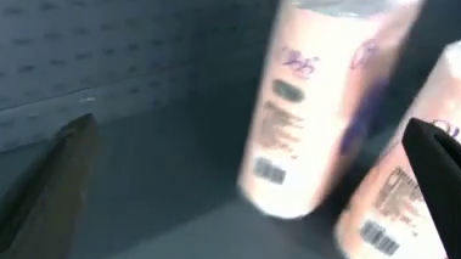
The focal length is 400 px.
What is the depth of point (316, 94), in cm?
27.2
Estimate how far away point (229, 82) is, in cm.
52.8
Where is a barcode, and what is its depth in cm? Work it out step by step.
Position in the image: (374, 232)
Edge pixels: (363, 227), (395, 248)
Size in the image = sqrt((395 - 363)^2 + (248 - 227)^2) = 38 px
True size ≈ 2.7 cm
Depth = focal length * true size / size in the image = 400 * 2.7 / 38 = 28.4 cm
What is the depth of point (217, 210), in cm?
37.1
